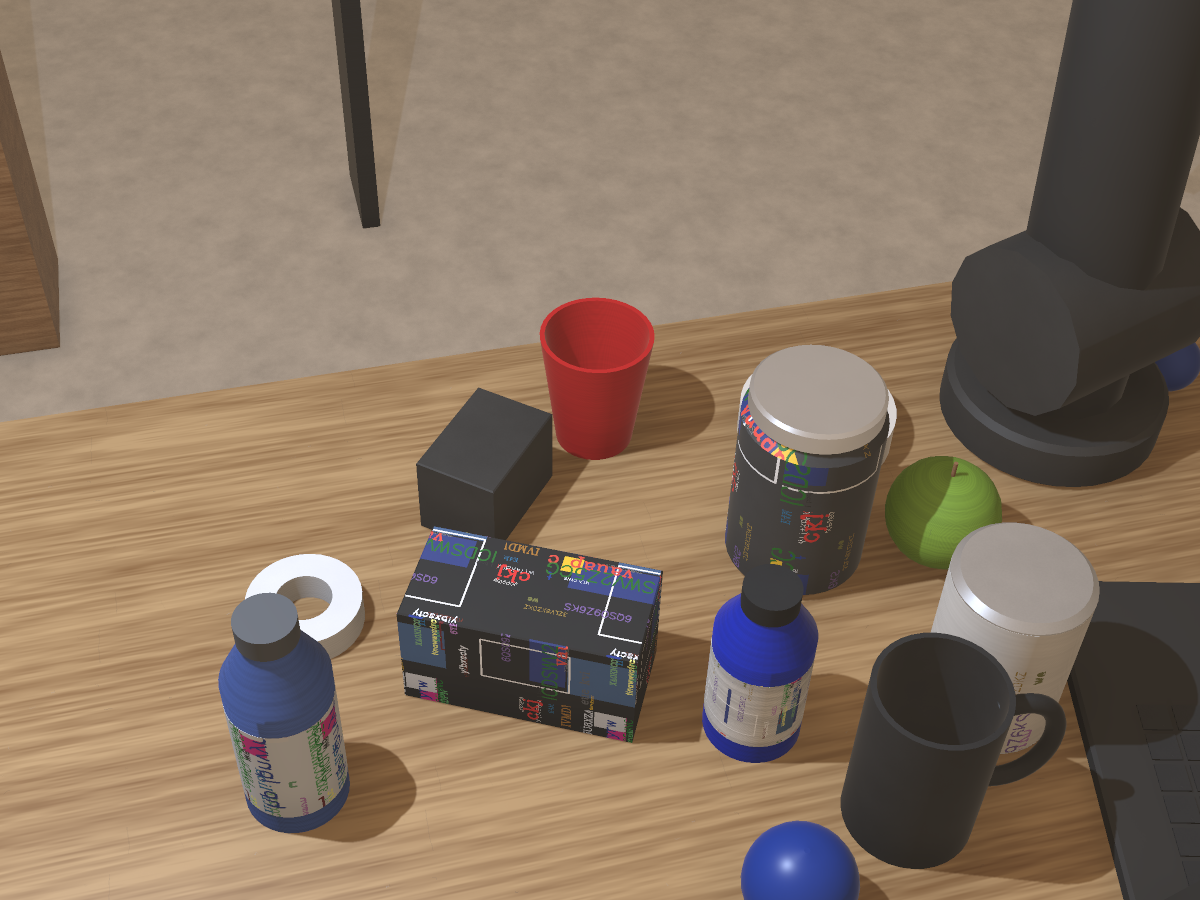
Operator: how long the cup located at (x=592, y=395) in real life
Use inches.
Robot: From one end to the other, the cup located at (x=592, y=395) is roughly 3.9 inches.
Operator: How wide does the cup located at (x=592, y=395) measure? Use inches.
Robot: To fit around the cup located at (x=592, y=395), the fingers should spread 2.4 inches.
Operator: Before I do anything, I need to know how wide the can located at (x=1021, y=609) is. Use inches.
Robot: The real width of the can located at (x=1021, y=609) is roughly 2.8 inches.
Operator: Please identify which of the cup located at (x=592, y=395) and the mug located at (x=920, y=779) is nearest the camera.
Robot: In the comparison between the cup located at (x=592, y=395) and the mug located at (x=920, y=779), the closer to the camera is the mug.
